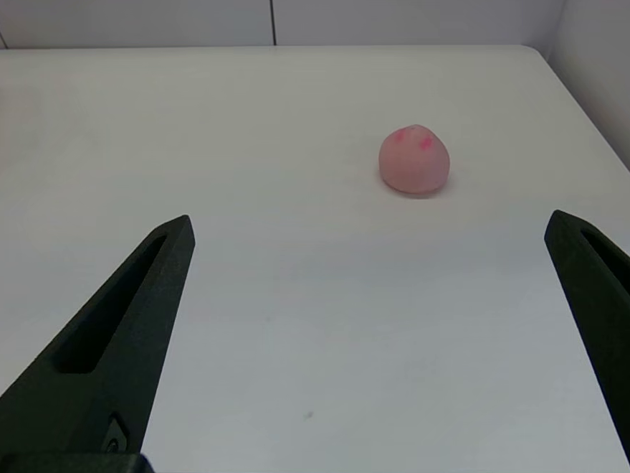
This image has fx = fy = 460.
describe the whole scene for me a white tabletop fills most of the view, with a single rounded pink object sitting toward the back, right of center. two dark gripper fingers reach in from the left and right edges. behind the table there are plain light grey panels.
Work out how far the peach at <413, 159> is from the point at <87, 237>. My estimate is 26.9 cm.
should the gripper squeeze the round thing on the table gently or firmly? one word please gently
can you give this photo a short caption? pink peach-like object on white table
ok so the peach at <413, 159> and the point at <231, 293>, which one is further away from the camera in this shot The farther one is the peach at <413, 159>.
